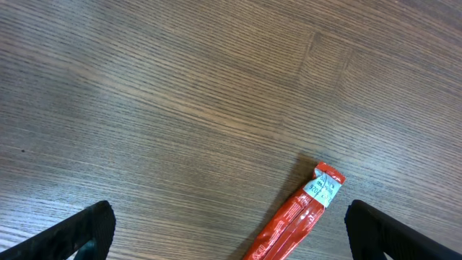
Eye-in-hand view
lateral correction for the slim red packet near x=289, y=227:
right
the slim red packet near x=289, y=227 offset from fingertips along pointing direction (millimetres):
71
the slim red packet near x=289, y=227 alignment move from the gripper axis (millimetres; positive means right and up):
(49, -88)
